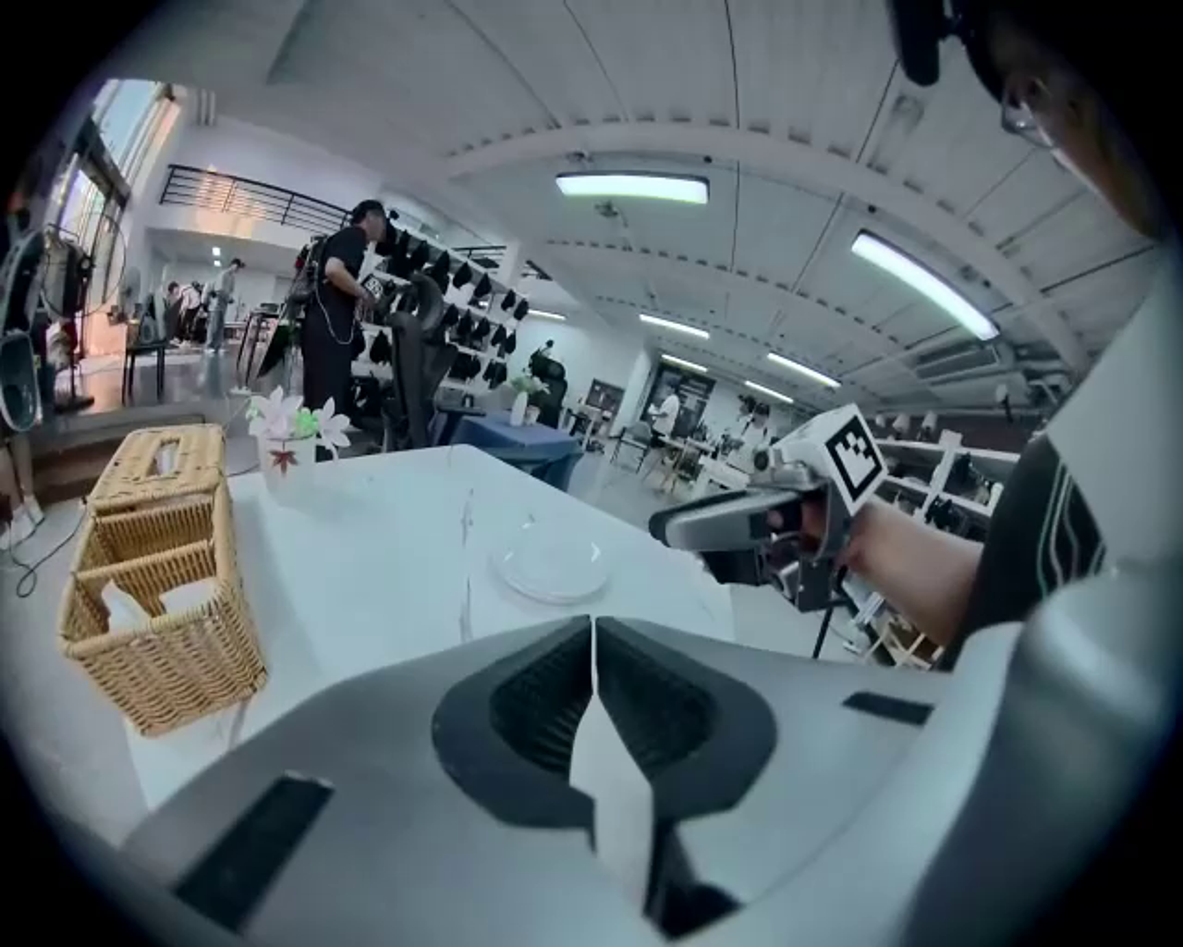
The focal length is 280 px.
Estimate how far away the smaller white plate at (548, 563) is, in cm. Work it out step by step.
True span ≈ 14.3 cm
Opposite edges: (510, 542), (598, 590)
Apparent span = sqrt((598 - 510)^2 + (590 - 542)^2) = 100 px
Distance = focal length * true span / apparent span = 280 * 14.3 / 100 = 40.0 cm
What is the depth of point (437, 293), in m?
0.648
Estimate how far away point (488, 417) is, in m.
1.581
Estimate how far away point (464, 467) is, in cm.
58.5
